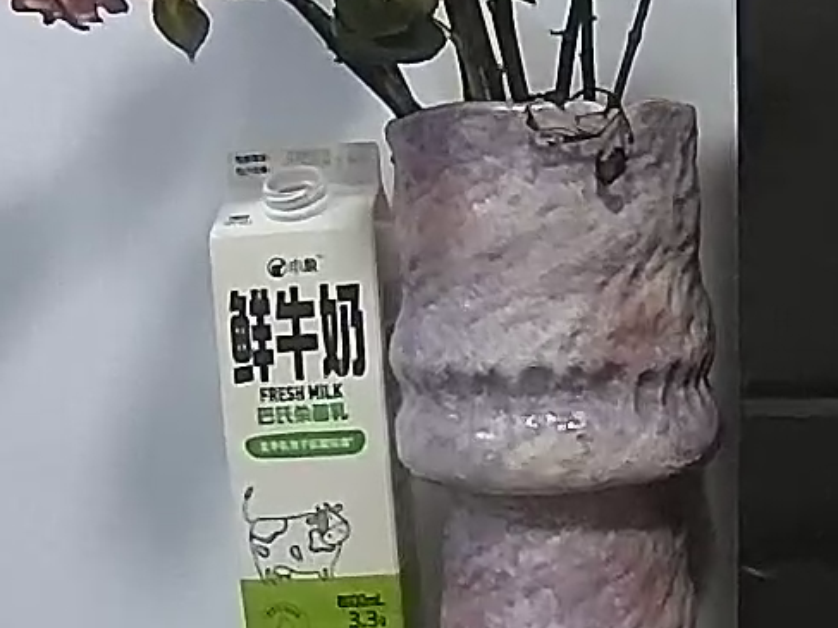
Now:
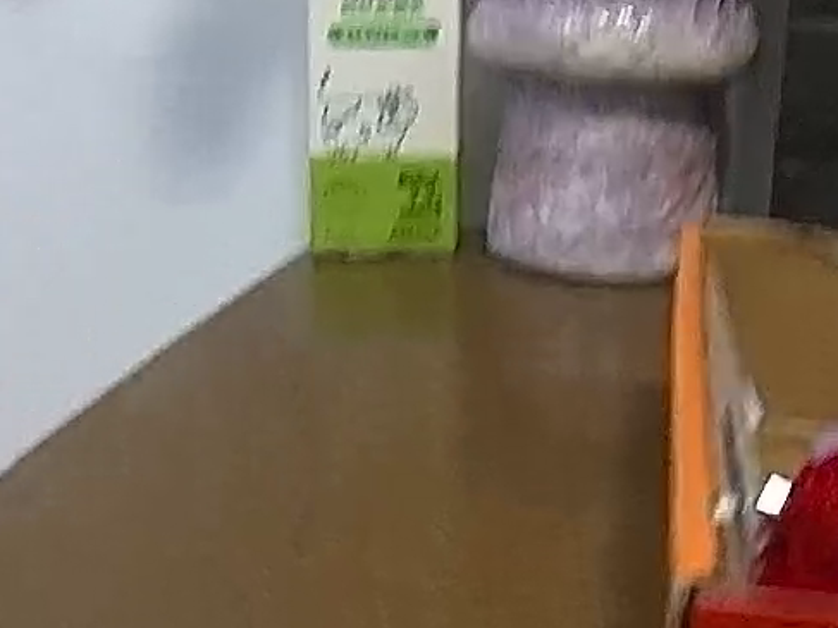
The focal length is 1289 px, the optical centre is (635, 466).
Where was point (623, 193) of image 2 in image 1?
[576, 614]
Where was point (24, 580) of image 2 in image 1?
out of view
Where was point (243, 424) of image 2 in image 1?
out of view
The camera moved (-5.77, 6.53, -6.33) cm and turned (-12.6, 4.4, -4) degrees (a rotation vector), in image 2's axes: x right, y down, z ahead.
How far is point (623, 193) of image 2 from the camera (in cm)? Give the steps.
In image 1: (576, 614)
Lens distortion: small
Corrected for the turn = (576, 614) rotated by (12.6, -4.4, 4) degrees = (476, 321)
Shift in x = 476 - 623 = -147 px
Pixels from centre = 476 - 635 = -159 px
Depth = (focal length * move right - pixels from centre * move ahead) / shift = (1289 * (-5.77) - (-159) * (-6.33)) / (-147) = (-7437.53 - 1006.47) / (-147) = -8444 / (-147) = 57.4 cm
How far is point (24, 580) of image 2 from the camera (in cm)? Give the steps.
In image 1: out of view, so can't triangulate
Estimated depth ~ 31.8 cm
